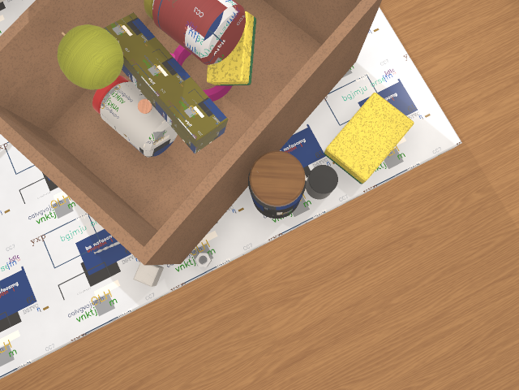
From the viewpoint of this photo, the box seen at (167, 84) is 505 mm away.
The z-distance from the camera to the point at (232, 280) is 1327 mm.
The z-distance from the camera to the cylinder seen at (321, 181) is 546 mm.
